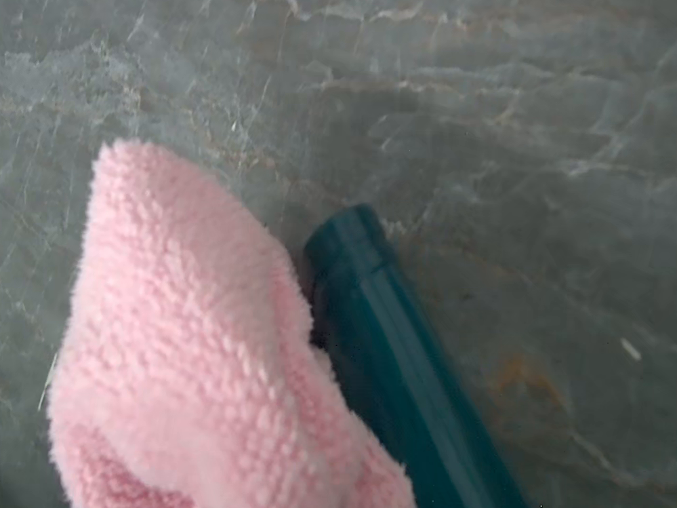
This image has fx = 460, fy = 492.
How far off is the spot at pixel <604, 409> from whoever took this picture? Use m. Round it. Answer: 0.13
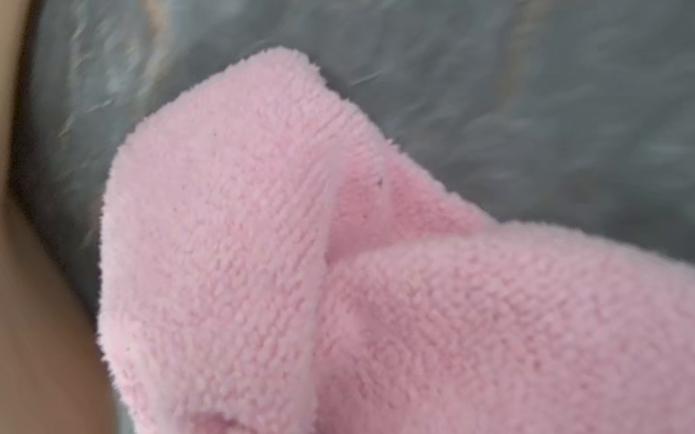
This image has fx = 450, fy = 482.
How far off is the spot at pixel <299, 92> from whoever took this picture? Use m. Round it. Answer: 0.12
